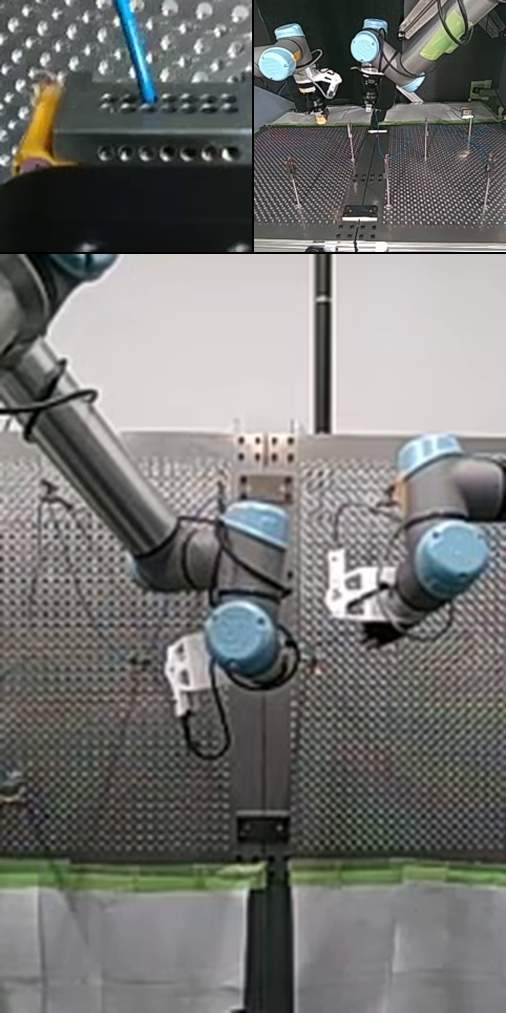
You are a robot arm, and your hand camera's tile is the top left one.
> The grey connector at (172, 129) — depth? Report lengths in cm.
11.0 centimeters
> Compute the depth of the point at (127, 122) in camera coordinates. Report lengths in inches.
4.4 inches
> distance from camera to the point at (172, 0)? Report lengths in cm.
34.3 centimeters
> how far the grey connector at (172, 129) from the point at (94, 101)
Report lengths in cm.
1.9 centimeters
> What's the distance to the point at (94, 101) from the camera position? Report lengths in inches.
4.8 inches
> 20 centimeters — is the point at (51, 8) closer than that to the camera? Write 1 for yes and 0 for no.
0
